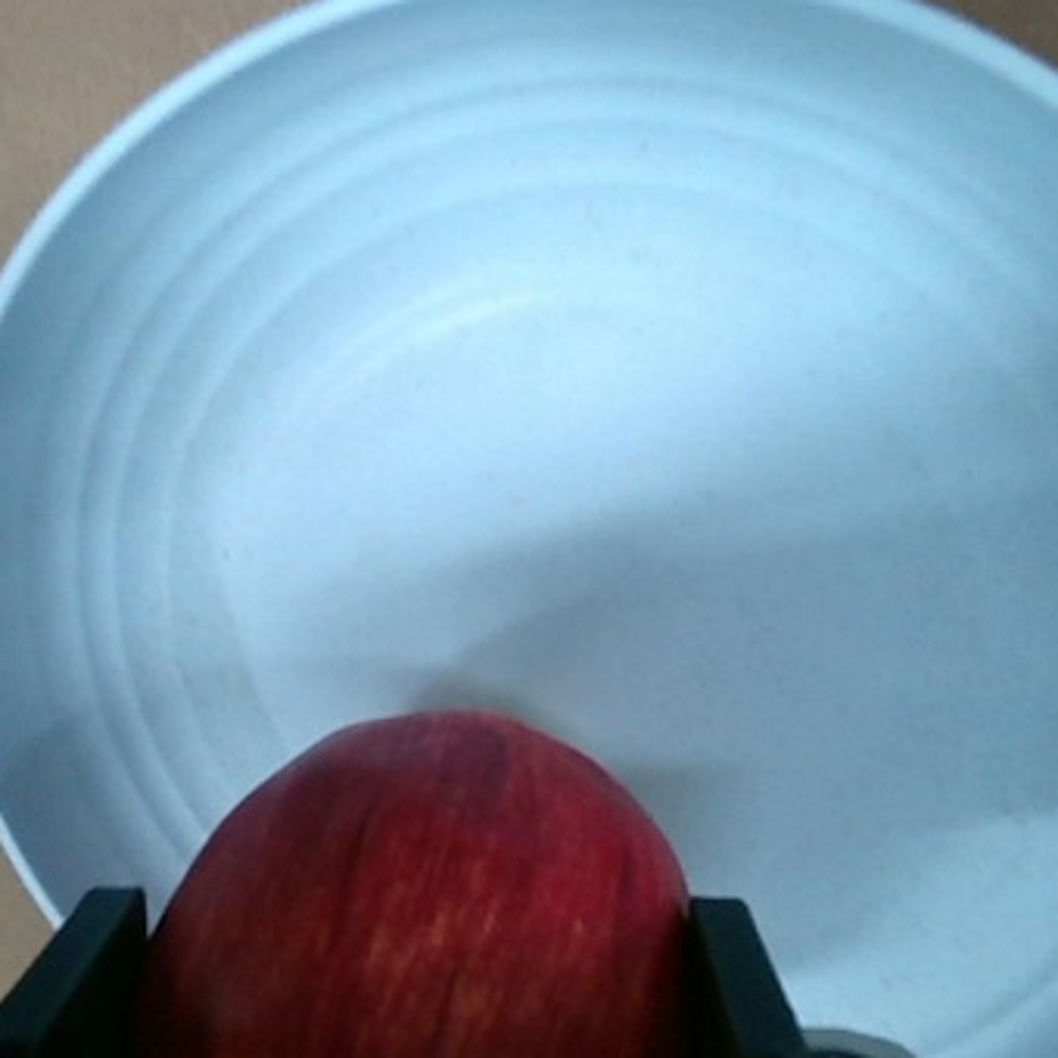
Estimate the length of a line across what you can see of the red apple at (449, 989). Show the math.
Real size ≈ 6.1 cm
Edge pixels: (141, 989), (683, 989)
Size in the image = 683 − 141 = 542 px
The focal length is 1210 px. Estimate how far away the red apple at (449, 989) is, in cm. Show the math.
Distance from the camera = focal length × real size ÷ size in the image = 1210 × 6.1 ÷ 542 = 13.6 cm
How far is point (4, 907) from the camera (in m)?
0.243
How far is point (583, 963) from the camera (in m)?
0.130
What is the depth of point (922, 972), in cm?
18.7
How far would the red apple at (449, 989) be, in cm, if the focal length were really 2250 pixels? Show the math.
Distance from the camera = focal length × real size ÷ size in the image = 2250 × 6.1 ÷ 542 = 25.3 cm
